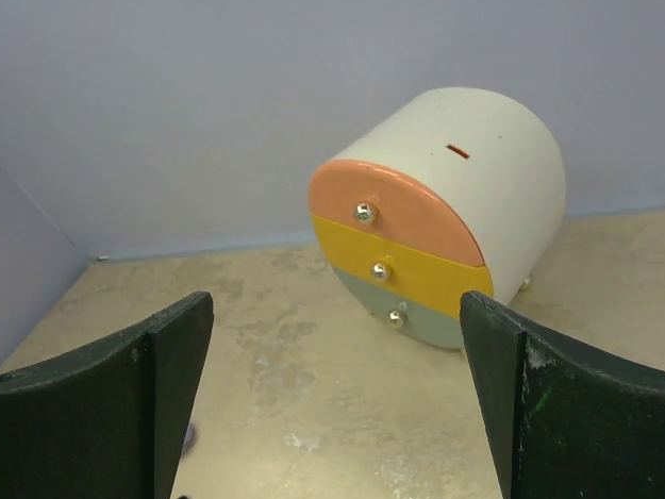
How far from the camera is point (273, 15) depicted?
0.523 metres

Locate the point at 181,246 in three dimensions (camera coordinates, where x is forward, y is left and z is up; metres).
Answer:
(0.860, 0.310, 0.006)

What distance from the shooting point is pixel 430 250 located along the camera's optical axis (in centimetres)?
36.7

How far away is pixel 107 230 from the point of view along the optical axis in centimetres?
88.3

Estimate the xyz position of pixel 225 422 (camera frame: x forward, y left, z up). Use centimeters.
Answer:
(51.5, 13.4, -21.5)

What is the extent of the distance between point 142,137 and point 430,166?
541 millimetres

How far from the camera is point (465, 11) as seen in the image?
473mm

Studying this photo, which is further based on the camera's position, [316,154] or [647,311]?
[316,154]

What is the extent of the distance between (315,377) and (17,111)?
2.243ft

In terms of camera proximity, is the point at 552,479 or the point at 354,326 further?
the point at 354,326

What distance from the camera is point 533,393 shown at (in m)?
0.093

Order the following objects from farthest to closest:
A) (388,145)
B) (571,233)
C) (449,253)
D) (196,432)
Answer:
(571,233)
(196,432)
(388,145)
(449,253)

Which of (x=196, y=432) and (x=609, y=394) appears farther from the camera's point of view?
(x=196, y=432)

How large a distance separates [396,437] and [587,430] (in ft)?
1.312

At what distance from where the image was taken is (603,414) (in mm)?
68

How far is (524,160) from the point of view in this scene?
38.5cm

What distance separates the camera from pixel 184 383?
0.123 meters

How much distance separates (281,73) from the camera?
570 millimetres

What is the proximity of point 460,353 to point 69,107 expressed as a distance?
0.711 m

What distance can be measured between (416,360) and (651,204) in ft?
1.309

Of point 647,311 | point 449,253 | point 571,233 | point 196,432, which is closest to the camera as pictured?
point 449,253

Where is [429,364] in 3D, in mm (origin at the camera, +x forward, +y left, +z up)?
(489, -114, -136)
